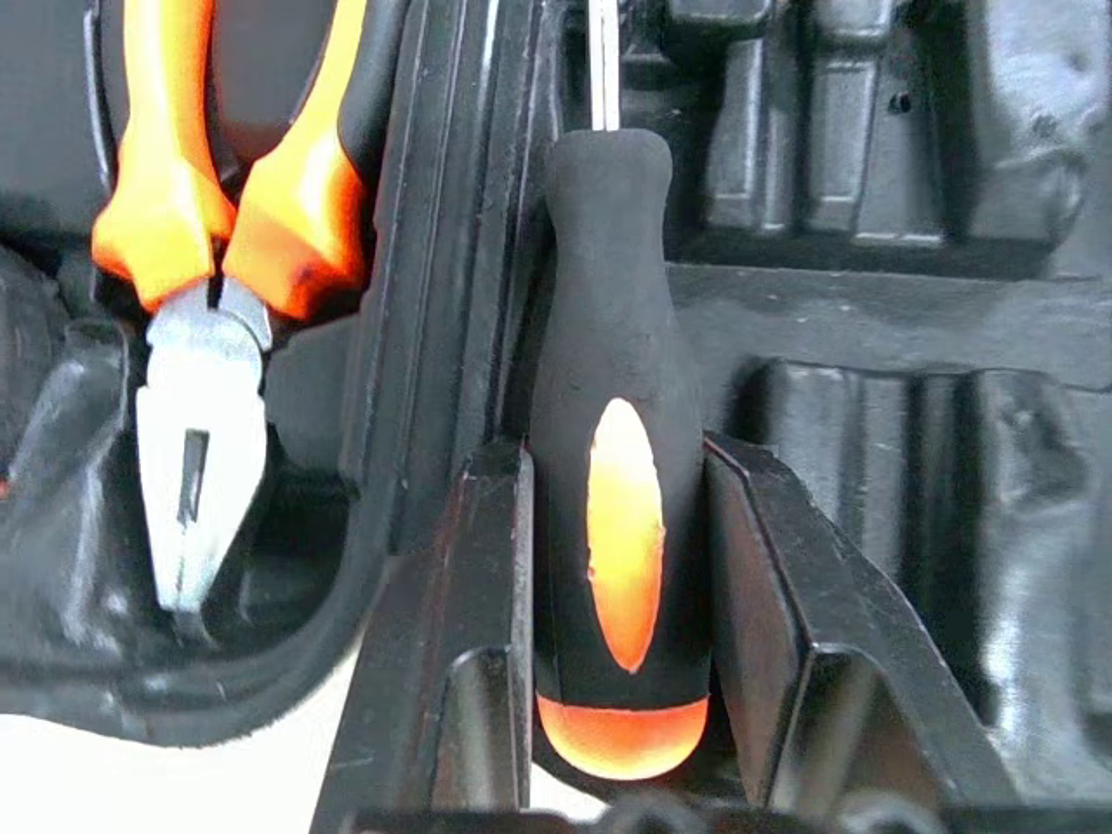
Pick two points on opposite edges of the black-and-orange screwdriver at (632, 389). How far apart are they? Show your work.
Physical span ≈ 2.0 cm
Endpoints: (534, 391), (697, 388)
Span in pixels = √((697 - 534)² + (391 - 388)²) = 163 px
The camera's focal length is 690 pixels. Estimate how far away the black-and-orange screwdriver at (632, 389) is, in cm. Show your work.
Distance = focal length · physical span / span in pixels = 690 · 2.0 / 163 = 8.5 cm
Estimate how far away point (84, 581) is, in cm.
10.1
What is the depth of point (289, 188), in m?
0.101
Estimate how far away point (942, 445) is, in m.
0.100
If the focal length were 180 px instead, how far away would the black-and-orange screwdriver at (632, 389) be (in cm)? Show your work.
Distance = focal length · physical span / span in pixels = 180 · 2.0 / 163 = 2.2 cm
